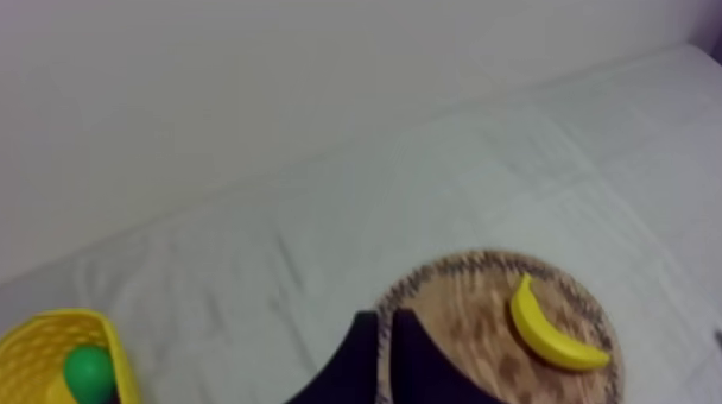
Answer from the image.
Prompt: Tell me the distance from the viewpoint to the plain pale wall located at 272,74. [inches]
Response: 20.1 in

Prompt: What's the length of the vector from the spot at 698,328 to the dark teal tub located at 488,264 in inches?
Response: No dark teal tub in view

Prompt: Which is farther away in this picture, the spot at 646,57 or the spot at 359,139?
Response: The spot at 646,57

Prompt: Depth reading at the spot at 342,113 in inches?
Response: 23.5 in

